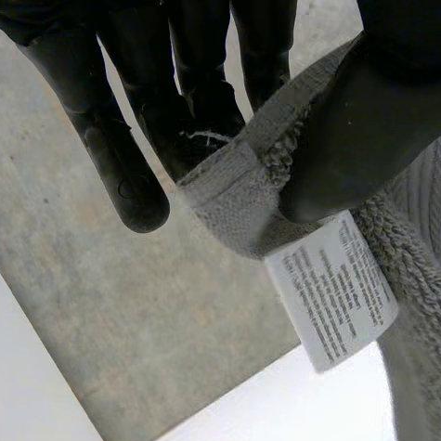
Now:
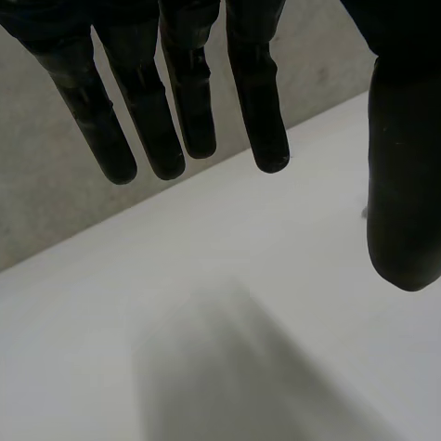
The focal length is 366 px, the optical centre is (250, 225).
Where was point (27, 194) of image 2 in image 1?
[179, 362]
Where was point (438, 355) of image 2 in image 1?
out of view
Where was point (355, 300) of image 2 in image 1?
out of view
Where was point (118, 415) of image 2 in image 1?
out of view
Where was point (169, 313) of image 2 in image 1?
out of view
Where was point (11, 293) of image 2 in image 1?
out of view
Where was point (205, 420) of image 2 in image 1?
out of view
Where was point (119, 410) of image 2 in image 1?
out of view
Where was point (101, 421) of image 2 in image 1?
out of view
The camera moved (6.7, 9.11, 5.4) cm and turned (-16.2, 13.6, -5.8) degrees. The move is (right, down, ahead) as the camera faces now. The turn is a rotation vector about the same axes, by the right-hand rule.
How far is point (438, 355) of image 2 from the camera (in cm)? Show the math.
Match in image 1: out of view, so can't triangulate
Depth by eye ~ 22.6 cm
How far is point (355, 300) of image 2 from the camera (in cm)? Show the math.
Match in image 1: out of view, so can't triangulate
Depth by eye ~ 28.1 cm
